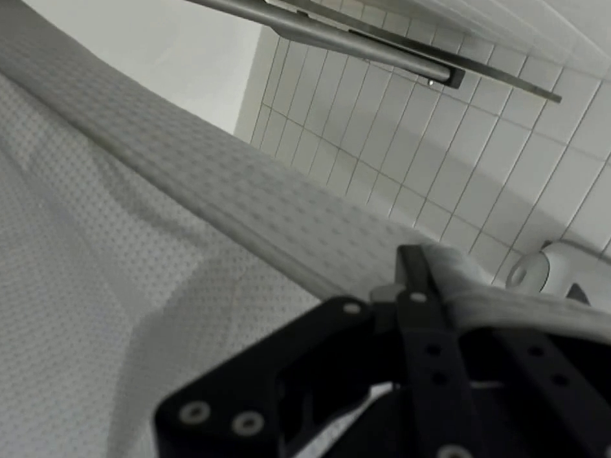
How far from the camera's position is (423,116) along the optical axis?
3.558ft

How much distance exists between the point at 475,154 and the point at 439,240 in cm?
21.1

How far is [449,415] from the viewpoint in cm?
7.5

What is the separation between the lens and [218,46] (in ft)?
4.826

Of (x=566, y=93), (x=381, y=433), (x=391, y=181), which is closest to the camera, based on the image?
(x=381, y=433)

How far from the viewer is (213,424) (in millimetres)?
84

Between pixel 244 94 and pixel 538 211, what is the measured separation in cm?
105.3

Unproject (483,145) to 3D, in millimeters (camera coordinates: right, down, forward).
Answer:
(379, -178, 985)

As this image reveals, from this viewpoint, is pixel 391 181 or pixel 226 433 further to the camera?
pixel 391 181

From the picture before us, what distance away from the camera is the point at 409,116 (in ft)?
3.656

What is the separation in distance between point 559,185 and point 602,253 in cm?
14.9

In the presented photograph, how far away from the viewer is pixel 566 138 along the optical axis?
2.847ft

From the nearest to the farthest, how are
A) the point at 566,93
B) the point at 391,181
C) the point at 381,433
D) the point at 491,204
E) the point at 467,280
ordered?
1. the point at 381,433
2. the point at 467,280
3. the point at 566,93
4. the point at 491,204
5. the point at 391,181

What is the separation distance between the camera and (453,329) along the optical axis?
0.376 feet

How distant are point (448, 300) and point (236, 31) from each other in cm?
152.0

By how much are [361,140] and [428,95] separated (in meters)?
0.223

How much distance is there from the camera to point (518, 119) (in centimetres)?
92.9

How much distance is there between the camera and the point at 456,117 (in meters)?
1.023

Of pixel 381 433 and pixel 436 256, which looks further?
pixel 436 256

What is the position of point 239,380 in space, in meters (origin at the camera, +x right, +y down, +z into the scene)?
(-0.013, 0.030, 0.095)

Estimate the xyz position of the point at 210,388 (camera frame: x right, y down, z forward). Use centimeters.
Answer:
(-1.8, 3.1, 9.3)

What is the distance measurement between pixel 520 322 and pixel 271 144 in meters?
1.456
